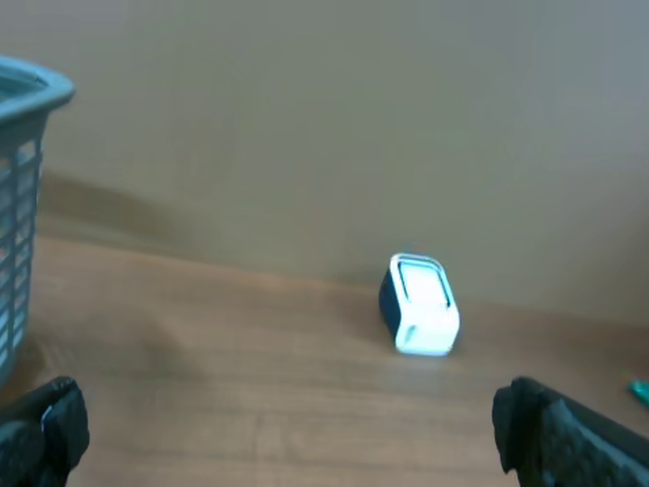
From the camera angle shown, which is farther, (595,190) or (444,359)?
(595,190)

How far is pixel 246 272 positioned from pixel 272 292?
2.34 inches

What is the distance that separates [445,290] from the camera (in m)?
0.64

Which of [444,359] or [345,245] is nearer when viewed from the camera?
[444,359]

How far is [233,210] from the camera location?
0.64 m

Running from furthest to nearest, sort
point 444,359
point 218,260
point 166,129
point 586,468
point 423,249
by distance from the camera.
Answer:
point 423,249 → point 218,260 → point 444,359 → point 166,129 → point 586,468

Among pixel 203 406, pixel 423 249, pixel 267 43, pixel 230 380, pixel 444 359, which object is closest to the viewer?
pixel 203 406

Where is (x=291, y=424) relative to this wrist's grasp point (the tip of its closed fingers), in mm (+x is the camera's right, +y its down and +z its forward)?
(-28, 153, 357)

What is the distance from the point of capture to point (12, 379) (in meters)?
0.41

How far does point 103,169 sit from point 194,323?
249 mm

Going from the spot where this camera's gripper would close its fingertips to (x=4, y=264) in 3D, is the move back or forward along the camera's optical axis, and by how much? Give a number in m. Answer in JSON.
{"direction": "forward", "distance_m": 0.223}

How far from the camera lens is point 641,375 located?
71.6 cm

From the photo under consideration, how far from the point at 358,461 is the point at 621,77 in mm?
608

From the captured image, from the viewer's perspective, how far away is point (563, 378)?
25.73 inches

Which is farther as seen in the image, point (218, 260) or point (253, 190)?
point (218, 260)

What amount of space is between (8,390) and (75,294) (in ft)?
0.52

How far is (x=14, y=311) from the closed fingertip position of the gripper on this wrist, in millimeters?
374

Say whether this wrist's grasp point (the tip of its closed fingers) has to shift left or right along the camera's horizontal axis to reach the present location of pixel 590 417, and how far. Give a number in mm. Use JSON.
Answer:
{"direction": "right", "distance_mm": 51}

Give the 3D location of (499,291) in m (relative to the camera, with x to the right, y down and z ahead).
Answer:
(0.306, 0.084, 0.790)

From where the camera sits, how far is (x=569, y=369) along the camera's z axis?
2.220 ft

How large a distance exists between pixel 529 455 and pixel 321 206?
1.897ft

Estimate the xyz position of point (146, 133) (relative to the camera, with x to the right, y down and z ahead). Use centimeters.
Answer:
(-23.6, -14.6, 56.8)

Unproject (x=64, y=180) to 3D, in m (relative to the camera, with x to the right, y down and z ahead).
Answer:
(-0.360, -0.087, 0.583)

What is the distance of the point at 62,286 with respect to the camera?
0.54 metres

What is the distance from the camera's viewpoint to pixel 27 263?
0.36 metres

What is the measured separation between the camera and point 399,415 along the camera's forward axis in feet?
1.65

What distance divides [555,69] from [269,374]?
0.54 m
